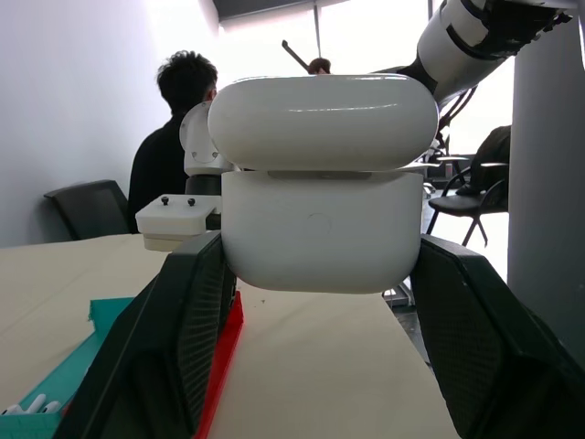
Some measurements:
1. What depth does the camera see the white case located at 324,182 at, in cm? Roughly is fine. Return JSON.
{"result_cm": 9}
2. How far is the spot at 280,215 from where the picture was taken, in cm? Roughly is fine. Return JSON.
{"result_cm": 9}
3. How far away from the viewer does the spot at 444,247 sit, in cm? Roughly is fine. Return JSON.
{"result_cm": 8}
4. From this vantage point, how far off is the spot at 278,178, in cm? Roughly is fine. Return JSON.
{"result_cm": 9}
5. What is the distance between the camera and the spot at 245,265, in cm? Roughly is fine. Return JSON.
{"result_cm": 9}
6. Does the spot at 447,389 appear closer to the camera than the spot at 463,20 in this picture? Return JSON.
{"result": true}
